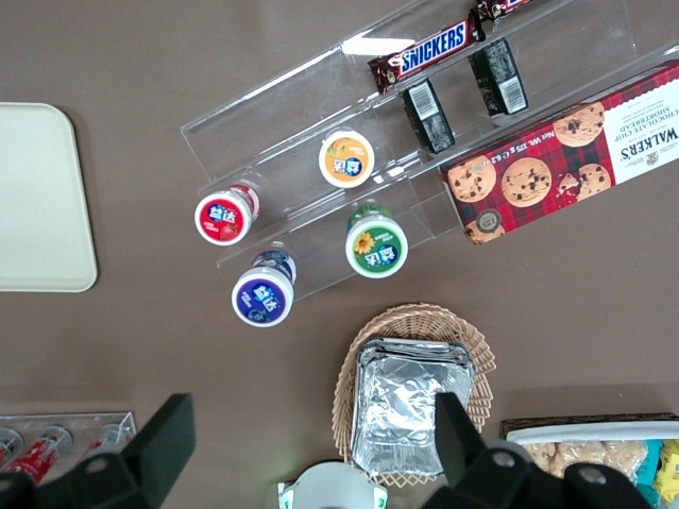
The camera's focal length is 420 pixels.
From the viewpoint of this shot, is the spot at pixel <73, 227> under 1000 millimetres away?
yes
At what distance from the camera does the spot at pixel <247, 199> appear? In millimeters, please.
442
Depth of the spot at pixel <452, 397> from the viewer? In millimeters, please.
131
From this vantage point, how far off is the spot at pixel <311, 320>? In millimeters, please.
633
